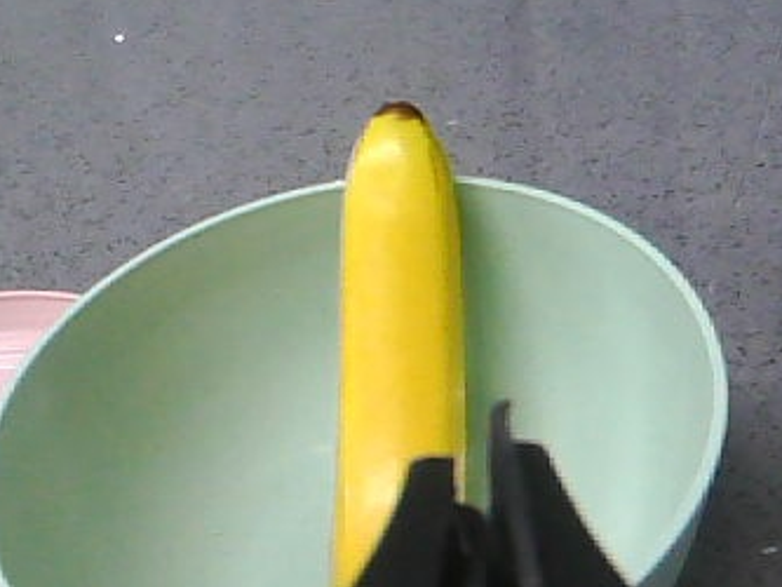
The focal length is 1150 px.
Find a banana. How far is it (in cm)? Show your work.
Pixel: (400, 325)
Endpoints: (342, 353), (464, 357)
Size in pixels = √((464 - 342)² + (357 - 353)²) = 122 px
True size ≈ 3.7 cm
Distance = focal length · true size / size in pixels = 1150 · 3.7 / 122 = 34.9 cm
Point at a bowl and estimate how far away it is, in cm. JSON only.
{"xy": [142, 466], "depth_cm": 36.5}
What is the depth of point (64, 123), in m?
0.66
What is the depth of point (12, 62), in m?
0.73
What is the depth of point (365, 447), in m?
0.34
